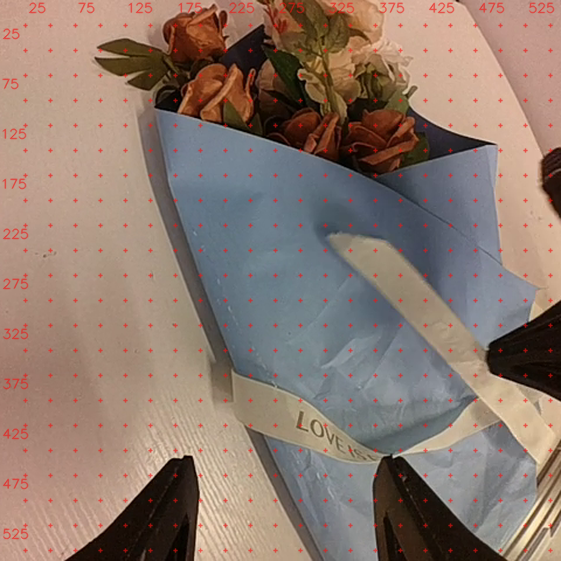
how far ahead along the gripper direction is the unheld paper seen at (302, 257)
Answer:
about 0.129 meters
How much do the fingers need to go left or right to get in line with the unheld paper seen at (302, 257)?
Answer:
right 0.005 meters
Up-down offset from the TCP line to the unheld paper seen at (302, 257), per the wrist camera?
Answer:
up 0.005 meters
